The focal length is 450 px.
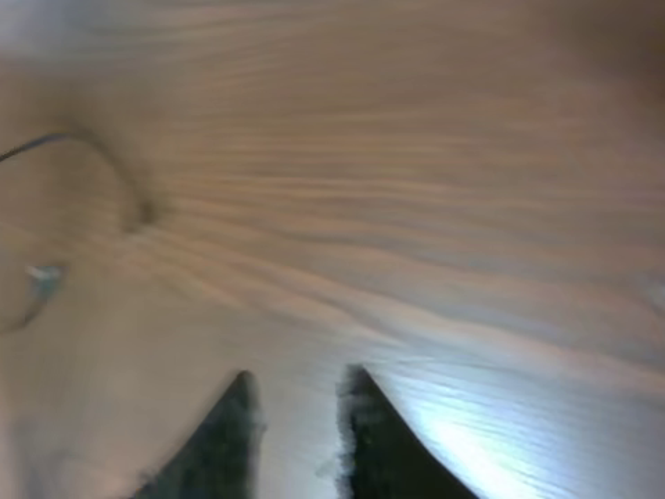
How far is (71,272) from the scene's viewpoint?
42.4 centimetres

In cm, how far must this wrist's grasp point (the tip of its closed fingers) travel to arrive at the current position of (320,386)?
18.9

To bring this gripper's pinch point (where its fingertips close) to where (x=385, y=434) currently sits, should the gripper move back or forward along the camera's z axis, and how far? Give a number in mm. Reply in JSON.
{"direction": "back", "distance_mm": 28}

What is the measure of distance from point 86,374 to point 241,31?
1.133ft

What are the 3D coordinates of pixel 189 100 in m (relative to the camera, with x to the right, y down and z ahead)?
(-0.108, -0.112, 0.328)

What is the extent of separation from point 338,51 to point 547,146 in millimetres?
127

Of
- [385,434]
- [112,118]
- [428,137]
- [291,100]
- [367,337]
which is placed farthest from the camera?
[112,118]

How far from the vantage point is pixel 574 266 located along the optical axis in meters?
0.21

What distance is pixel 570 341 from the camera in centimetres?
21.0

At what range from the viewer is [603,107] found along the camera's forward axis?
20.0 cm

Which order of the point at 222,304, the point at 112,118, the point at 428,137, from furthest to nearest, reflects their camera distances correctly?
the point at 112,118 → the point at 222,304 → the point at 428,137

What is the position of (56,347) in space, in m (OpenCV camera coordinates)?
(-0.291, 0.103, 0.445)

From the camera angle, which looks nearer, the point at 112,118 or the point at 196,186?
the point at 196,186

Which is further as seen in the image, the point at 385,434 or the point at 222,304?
the point at 222,304

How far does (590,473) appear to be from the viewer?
0.680ft

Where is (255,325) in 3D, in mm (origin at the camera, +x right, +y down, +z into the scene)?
(-53, 51, 303)

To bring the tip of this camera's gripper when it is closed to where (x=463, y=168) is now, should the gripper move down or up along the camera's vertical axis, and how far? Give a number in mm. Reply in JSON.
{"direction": "up", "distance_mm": 75}

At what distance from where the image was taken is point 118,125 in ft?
1.23

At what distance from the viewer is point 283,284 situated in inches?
11.41

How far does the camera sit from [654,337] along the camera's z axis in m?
0.20

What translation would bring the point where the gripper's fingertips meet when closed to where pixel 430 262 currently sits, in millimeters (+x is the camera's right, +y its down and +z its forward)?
(60, -28, 146)

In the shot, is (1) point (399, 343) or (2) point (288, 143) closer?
(1) point (399, 343)

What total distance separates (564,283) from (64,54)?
47.2cm

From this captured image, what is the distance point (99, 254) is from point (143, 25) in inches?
8.00

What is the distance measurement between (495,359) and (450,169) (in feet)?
0.31

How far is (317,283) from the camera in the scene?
0.28 metres

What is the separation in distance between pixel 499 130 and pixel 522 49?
0.123 ft
